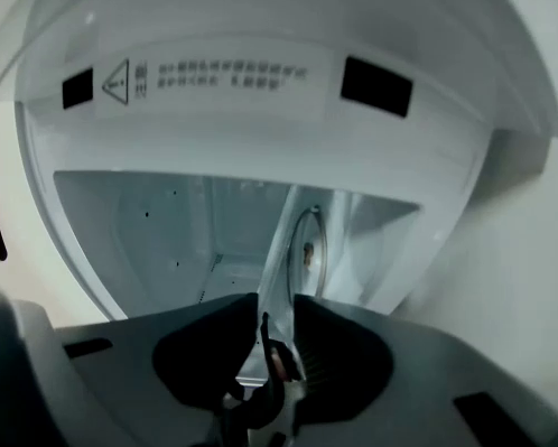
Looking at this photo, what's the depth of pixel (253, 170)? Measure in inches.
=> 1.8 in
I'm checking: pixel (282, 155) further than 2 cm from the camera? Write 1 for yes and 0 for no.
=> 1
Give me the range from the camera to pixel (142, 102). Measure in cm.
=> 3.3 cm
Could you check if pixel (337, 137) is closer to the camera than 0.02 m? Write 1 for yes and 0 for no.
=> 0
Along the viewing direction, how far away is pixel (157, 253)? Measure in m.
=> 0.179 m
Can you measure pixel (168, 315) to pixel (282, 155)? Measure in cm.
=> 8.1 cm
